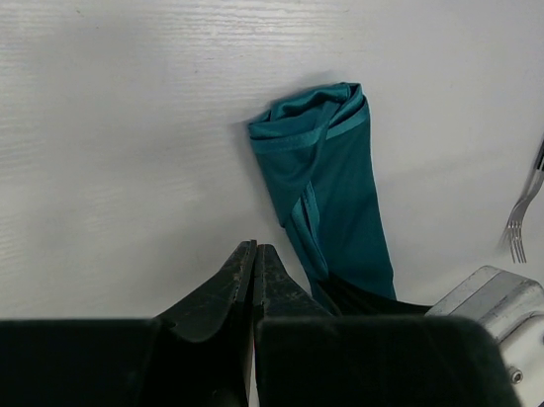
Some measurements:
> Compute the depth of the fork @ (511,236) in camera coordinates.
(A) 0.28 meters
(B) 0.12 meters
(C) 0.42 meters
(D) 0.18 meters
(C) 0.42 meters
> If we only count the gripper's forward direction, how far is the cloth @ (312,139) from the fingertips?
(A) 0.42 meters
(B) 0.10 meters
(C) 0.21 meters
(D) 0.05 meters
(B) 0.10 meters
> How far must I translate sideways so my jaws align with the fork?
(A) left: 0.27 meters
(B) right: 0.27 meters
(B) right: 0.27 meters
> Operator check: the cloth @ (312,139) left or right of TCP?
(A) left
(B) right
(B) right
